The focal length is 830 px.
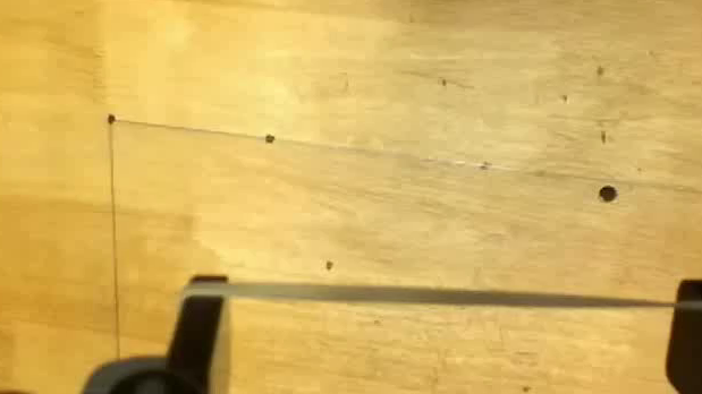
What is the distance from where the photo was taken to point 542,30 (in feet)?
1.491

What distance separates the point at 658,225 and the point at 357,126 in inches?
7.00

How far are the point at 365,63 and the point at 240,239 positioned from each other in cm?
13.8

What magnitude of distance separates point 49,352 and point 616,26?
42.4cm

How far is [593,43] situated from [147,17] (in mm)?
253

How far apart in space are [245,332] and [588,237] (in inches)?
8.74

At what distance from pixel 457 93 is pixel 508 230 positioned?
0.087 meters

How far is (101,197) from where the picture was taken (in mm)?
530

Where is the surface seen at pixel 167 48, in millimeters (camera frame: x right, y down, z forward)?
(-110, -89, 490)

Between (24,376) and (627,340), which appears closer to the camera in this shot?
(627,340)

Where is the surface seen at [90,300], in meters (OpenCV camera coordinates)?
(-0.177, 0.071, 0.556)

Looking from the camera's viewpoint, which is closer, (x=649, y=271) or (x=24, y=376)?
(x=649, y=271)

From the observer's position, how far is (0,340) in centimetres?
57.9

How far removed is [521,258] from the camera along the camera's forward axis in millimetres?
498

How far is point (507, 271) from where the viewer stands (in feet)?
1.648

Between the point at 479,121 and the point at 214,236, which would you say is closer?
the point at 479,121

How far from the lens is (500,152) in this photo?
48.0 centimetres

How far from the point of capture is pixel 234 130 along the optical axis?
1.642 ft

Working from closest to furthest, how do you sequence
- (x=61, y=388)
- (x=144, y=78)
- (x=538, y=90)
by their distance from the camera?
(x=538, y=90), (x=144, y=78), (x=61, y=388)

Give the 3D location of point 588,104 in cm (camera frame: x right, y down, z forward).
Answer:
(12.9, -5.1, 46.3)

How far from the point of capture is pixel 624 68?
1.492ft

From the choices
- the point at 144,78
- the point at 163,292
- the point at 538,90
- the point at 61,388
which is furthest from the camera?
the point at 61,388

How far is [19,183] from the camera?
1.759ft
